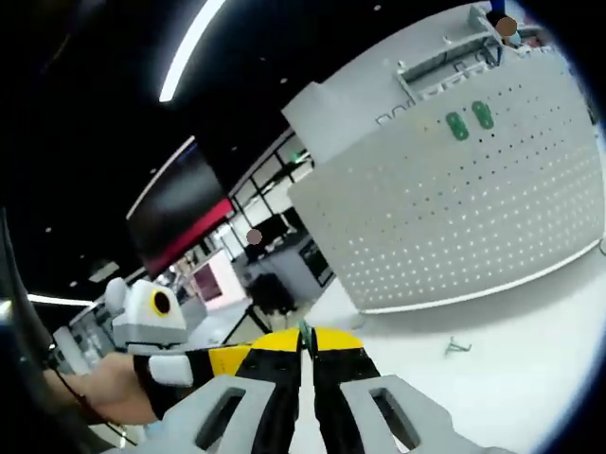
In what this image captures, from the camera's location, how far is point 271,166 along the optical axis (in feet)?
13.924

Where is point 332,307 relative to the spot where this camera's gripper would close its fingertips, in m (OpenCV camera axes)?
(0.072, 0.180, 0.482)

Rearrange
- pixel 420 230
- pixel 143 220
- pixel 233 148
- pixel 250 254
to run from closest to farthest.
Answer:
pixel 420 230 < pixel 143 220 < pixel 250 254 < pixel 233 148

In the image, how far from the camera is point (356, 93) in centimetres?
218.3

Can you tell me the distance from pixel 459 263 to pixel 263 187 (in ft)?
15.342

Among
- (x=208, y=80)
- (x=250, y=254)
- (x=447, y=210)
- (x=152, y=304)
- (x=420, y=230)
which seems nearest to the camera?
(x=152, y=304)

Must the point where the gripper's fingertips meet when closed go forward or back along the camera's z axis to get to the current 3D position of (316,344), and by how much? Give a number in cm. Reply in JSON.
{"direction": "back", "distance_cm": 4.3}

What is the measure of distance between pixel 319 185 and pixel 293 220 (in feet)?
11.818

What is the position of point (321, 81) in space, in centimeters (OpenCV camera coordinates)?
(21.6, -224.1, 231.0)

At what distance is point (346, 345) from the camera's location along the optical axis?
82 mm

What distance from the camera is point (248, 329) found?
8.704 ft

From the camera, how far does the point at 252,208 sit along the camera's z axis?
16.837ft

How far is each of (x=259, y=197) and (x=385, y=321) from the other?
474.7cm

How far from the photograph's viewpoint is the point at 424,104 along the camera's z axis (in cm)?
21.3

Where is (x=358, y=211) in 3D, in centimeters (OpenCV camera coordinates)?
(9.8, -4.4, 37.2)

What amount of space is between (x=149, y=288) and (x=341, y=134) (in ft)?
9.329

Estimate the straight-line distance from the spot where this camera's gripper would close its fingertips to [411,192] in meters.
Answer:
0.265

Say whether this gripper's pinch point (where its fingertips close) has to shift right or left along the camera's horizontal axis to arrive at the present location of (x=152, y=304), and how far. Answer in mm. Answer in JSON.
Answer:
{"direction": "left", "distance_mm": 154}

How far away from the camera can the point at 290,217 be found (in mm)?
4064

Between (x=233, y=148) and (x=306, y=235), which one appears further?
(x=233, y=148)

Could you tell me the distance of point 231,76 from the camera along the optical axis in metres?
1.661

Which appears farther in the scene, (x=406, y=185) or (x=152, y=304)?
(x=406, y=185)

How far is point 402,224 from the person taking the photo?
330 millimetres

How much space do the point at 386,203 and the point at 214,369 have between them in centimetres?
33.9

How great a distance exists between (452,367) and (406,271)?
0.216 meters

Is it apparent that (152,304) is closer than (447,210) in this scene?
Yes

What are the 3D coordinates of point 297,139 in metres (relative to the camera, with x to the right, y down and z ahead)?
(-0.173, -1.855, 3.603)
